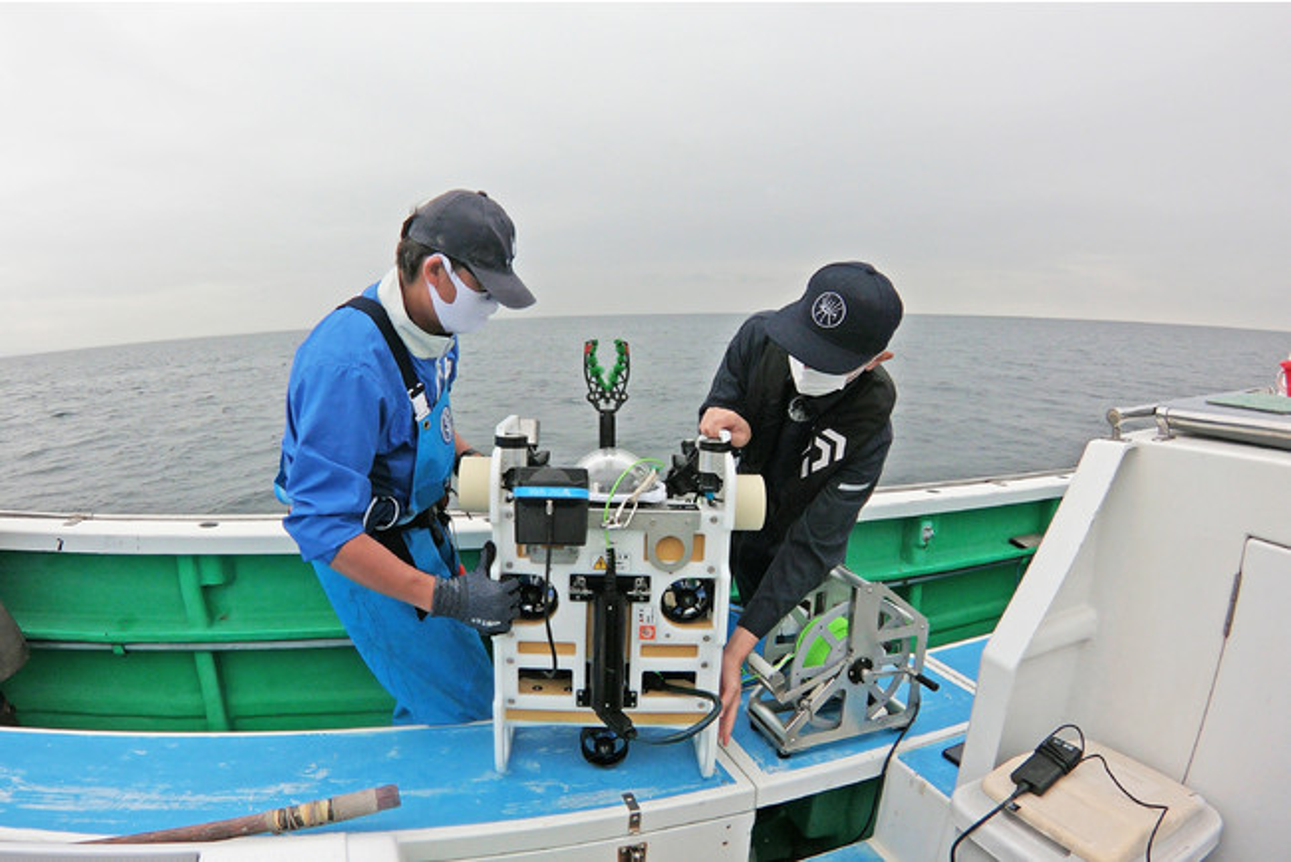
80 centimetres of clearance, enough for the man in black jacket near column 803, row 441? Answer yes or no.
yes

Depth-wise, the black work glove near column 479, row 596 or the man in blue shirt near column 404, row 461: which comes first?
the black work glove

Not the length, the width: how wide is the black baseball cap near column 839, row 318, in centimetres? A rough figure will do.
about 20 centimetres

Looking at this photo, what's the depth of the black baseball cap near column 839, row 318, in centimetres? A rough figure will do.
about 143 centimetres

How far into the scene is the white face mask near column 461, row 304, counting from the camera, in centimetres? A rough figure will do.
about 139 centimetres

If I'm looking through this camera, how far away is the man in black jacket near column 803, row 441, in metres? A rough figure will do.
about 1.67 metres

